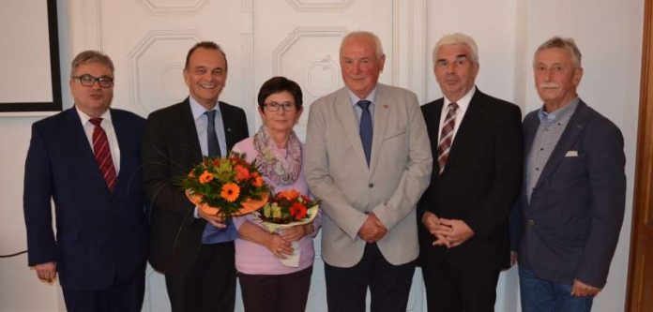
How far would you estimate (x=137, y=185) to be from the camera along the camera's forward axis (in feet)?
7.89

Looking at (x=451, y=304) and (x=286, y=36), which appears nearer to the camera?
(x=451, y=304)

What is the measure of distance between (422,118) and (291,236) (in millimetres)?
899

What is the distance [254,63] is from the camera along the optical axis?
10.6 ft

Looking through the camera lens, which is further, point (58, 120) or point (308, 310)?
point (308, 310)

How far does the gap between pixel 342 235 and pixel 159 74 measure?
1869 mm

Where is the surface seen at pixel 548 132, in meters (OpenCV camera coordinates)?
(1.07, -0.11, 2.22)

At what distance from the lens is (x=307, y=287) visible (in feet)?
7.72

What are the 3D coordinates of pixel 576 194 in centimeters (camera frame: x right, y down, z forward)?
(114, 18, 211)

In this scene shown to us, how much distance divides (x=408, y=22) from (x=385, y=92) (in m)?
0.95

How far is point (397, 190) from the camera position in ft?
7.41

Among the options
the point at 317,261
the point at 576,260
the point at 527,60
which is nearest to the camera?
the point at 576,260

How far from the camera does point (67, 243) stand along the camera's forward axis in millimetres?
2289

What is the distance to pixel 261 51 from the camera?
3.24m

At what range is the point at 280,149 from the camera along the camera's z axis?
2328 mm

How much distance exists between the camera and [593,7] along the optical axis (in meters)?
2.73

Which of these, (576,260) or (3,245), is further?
(3,245)

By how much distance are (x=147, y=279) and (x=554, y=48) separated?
9.92 ft

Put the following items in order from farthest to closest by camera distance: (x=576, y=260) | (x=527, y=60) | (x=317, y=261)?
(x=317, y=261) > (x=527, y=60) > (x=576, y=260)

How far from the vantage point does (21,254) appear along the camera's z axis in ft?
11.1

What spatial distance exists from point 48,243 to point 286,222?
1.23 metres

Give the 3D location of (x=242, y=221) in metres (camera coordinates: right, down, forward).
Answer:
(-0.42, 0.33, 2.30)

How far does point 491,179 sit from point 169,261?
1677mm
